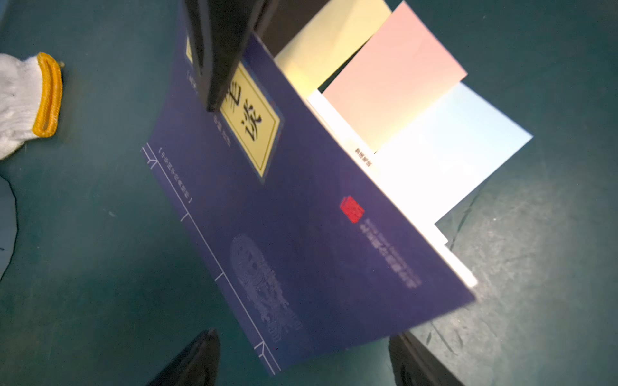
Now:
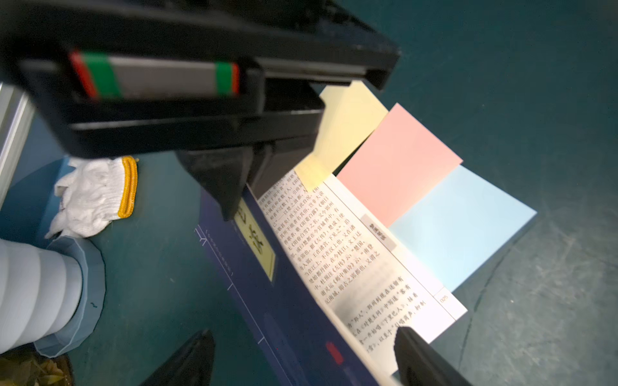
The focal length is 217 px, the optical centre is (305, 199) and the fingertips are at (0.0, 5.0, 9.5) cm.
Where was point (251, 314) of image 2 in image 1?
[210, 249]
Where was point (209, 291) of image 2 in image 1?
[155, 228]
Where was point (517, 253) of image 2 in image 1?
[505, 174]
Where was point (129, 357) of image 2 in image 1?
[53, 308]
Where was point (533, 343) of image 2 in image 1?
[510, 258]
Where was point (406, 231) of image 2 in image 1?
[394, 154]
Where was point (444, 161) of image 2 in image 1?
[448, 72]
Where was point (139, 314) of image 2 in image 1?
[66, 256]
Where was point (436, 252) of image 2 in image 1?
[425, 175]
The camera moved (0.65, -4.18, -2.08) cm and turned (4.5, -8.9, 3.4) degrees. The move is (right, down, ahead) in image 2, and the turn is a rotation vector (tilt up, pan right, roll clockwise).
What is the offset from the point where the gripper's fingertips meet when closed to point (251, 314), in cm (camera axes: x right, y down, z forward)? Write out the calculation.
Same point in image 1: (210, 249)
Lens distortion: small, but non-square pixels can throw off triangulation
Depth ≈ 17.2 cm
Right of the camera ≈ -4.3 cm
Down from the camera ≈ 8.6 cm
From the fingertips = (right, down, depth) − fingertips = (-4.3, 8.6, 17.2) − (0.0, 5.0, 9.5) = (-4.3, 3.6, 7.7) cm
Would the fingertips close on that exact spot? no
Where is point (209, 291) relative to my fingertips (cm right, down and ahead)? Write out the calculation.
Same point in image 1: (155, 228)
Lens distortion: small, but non-square pixels can throw off triangulation
Depth ≈ 20.0 cm
Right of the camera ≈ -8.9 cm
Down from the camera ≈ 7.9 cm
From the fingertips = (right, down, depth) − fingertips = (-8.9, 7.9, 20.0) − (0.0, 5.0, 9.5) = (-8.9, 2.9, 10.5) cm
Would the fingertips close on that exact spot? no
